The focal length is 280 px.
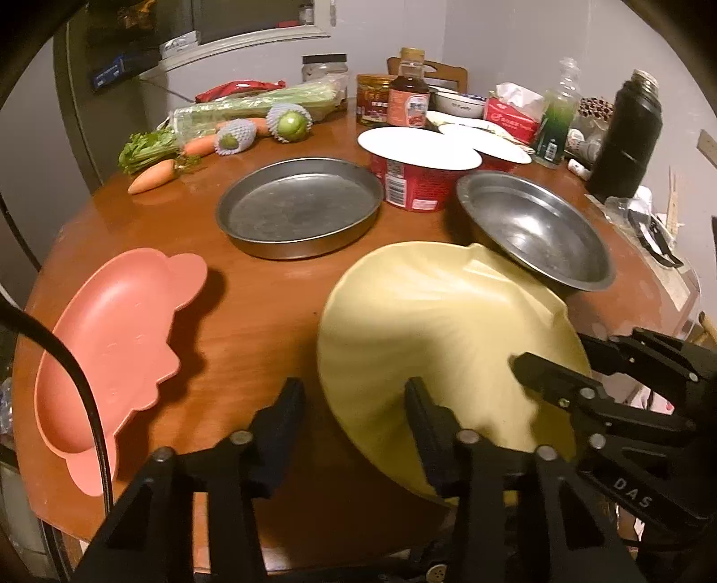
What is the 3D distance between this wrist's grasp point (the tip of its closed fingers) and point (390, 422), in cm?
2.5

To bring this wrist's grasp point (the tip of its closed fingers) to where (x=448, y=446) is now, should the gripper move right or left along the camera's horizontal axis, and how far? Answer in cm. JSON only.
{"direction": "right", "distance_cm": 2.9}

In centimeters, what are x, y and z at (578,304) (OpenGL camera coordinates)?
(18.6, 0.8, -17.4)

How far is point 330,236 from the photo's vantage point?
0.575 ft

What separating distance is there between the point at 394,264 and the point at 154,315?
159mm

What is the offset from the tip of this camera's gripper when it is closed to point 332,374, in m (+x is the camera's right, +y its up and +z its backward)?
(-0.010, 0.008, 0.013)

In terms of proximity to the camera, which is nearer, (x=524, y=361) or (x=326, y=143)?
(x=524, y=361)

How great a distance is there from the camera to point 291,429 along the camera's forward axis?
0.091m

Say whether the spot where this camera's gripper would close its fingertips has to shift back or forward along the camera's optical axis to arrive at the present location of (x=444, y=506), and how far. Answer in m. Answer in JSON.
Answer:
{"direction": "back", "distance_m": 0.030}

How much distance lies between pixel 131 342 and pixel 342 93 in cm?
48.3

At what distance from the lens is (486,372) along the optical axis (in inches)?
5.32

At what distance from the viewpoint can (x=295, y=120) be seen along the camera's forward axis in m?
0.301

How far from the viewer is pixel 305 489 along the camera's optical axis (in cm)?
10.6

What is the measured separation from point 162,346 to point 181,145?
404mm

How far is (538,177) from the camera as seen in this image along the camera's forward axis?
32.0 centimetres

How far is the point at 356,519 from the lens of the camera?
0.322 feet

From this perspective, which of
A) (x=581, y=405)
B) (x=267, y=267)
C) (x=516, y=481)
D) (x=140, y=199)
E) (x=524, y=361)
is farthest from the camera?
(x=140, y=199)

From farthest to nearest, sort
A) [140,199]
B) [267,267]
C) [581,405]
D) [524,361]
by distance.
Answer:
[140,199], [267,267], [524,361], [581,405]

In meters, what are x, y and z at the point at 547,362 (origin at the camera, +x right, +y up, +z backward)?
(0.098, -0.025, -0.114)

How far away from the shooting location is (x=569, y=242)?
0.633 ft

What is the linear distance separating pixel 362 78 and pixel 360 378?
464 millimetres

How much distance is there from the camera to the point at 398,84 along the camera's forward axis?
288 millimetres

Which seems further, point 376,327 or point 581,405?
point 376,327

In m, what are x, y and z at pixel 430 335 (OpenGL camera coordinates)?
(0.041, -0.012, -0.147)

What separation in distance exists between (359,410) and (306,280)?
97mm

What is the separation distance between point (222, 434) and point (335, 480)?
0.061m

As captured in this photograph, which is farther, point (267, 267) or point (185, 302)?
point (267, 267)
